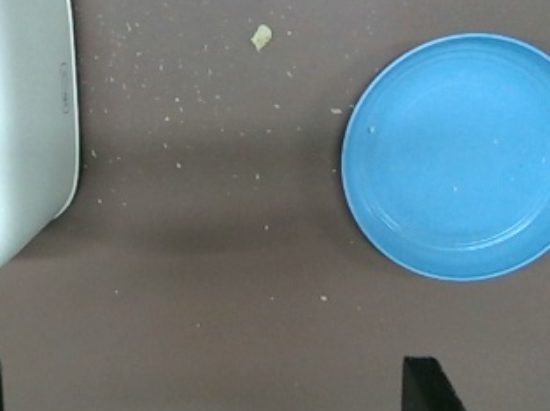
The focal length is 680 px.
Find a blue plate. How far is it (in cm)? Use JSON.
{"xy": [470, 144], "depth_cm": 54.2}
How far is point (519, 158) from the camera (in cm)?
54.2
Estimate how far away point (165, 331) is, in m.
0.58
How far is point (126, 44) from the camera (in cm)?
53.7
